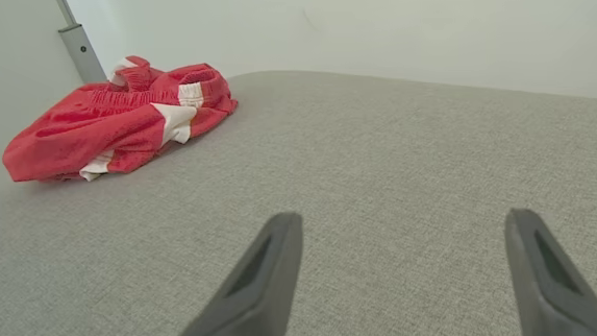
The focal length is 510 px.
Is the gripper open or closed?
The gripper is open.
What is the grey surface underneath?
The grey surface is under a crumpled red and white garment.
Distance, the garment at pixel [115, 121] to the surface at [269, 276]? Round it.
Approx. 38 cm
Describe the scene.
A crumpled red garment with white parts lies on a speckled grey surface, toward the upper left. Two grey gripper fingers reach in from the bottom, with nothing between them. A pale wall or panel is behind the surface.
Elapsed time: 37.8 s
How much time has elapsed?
The elapsed time is 37.8 s.
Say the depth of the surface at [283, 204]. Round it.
Approx. 33 cm
